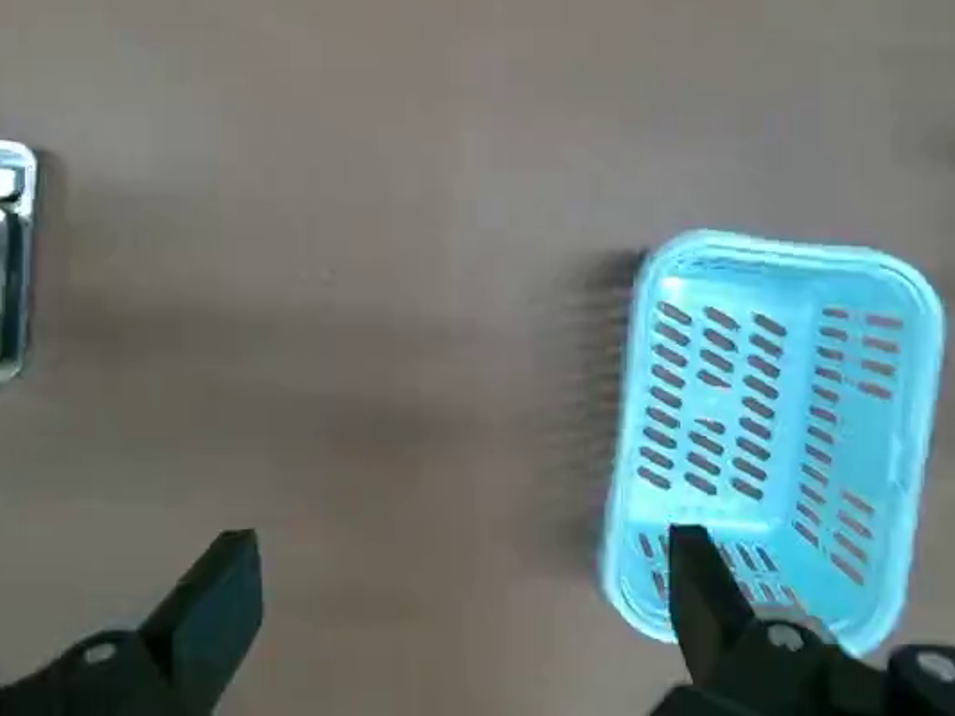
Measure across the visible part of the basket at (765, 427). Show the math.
Real size ≈ 20.5 cm
Edge pixels: (619, 429), (926, 462)
Size in pixels = sqrt((926 - 619)^2 + (462 - 429)^2) = 309 px
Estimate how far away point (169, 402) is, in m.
0.61
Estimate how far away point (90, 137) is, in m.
0.61
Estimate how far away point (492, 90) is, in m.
0.60
